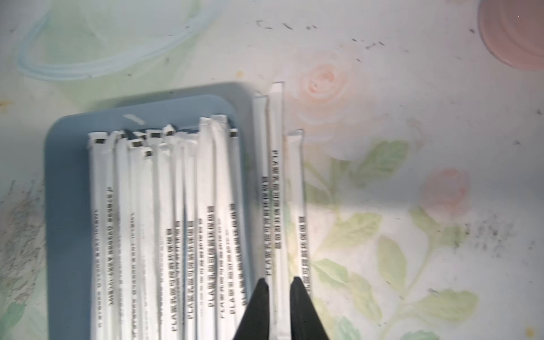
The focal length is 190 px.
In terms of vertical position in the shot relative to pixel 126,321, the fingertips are further up.
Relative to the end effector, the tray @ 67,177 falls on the left.
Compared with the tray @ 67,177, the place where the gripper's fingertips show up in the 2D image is lower.
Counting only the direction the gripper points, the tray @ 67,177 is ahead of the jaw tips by 10.7 cm.
